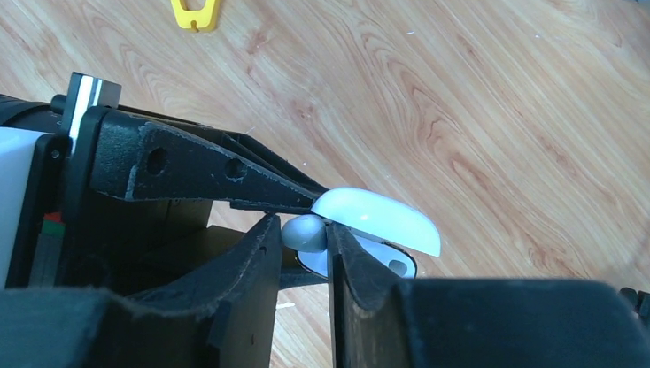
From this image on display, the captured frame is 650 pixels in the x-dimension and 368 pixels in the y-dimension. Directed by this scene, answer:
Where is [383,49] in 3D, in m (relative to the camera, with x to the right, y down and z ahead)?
(0.061, -0.141, 0.393)

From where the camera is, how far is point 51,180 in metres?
0.099

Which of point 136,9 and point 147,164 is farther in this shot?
point 136,9

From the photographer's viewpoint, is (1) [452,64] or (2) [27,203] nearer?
(2) [27,203]

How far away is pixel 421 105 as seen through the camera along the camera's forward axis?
1.301ft

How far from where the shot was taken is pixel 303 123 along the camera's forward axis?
40.7cm

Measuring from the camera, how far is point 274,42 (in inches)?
15.72

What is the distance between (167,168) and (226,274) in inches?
1.53

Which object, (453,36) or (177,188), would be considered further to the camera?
(453,36)

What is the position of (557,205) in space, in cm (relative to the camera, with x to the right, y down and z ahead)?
(24.2, 2.2, 39.8)

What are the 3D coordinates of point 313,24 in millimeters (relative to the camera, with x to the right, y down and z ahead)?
(-13, -168, 395)

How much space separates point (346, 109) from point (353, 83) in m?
0.028

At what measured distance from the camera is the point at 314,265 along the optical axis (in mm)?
156

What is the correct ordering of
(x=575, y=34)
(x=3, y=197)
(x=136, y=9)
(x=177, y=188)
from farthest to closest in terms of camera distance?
1. (x=136, y=9)
2. (x=575, y=34)
3. (x=177, y=188)
4. (x=3, y=197)

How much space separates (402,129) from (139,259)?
0.317 m

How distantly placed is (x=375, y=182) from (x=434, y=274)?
4.68 inches

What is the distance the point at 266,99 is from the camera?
1.333ft

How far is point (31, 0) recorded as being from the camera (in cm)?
41.2

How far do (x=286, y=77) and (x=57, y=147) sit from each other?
323 mm

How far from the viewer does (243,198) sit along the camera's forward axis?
0.135 meters

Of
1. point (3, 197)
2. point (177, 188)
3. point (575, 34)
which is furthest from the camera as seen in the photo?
point (575, 34)

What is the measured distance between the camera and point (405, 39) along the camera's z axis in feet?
1.282

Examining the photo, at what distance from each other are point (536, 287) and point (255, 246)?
8.3cm
